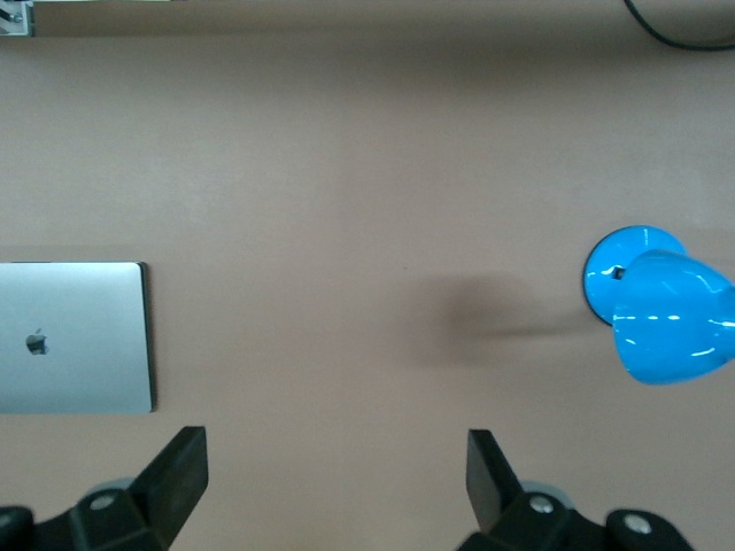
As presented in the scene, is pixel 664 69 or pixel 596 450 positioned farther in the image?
pixel 596 450

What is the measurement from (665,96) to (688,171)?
102 mm

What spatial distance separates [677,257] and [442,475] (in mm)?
424

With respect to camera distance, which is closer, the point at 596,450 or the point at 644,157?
the point at 644,157

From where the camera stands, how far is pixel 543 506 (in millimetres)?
102

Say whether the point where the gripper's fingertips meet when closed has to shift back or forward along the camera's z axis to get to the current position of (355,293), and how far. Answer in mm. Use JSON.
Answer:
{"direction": "forward", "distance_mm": 438}

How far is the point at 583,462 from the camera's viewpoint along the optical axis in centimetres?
62.3

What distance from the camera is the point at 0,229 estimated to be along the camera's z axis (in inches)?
23.51

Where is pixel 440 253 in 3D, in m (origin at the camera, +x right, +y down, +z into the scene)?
(0.094, -0.032, 0.596)

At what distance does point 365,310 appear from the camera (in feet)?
1.98

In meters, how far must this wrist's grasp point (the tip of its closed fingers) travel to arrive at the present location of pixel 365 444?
0.49

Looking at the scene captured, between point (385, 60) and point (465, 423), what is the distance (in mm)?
500

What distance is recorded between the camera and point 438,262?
597 millimetres

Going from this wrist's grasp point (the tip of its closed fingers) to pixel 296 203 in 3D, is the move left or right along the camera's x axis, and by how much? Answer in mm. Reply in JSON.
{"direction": "left", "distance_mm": 87}

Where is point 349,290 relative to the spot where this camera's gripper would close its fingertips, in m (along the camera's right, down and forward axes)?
(-0.017, -0.041, 0.438)

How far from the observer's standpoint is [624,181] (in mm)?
585

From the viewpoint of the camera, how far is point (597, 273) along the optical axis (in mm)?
590

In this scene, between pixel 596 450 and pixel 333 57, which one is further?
pixel 596 450

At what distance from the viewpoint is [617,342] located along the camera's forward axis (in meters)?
0.37

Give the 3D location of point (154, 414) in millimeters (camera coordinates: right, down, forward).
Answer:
(-304, 194, 621)

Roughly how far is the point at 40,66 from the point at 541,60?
653mm

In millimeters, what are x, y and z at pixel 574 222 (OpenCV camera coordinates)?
(273, -74, 591)

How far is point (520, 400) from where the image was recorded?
0.61m

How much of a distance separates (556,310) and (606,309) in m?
0.07

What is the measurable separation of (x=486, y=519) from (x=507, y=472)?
1.8cm
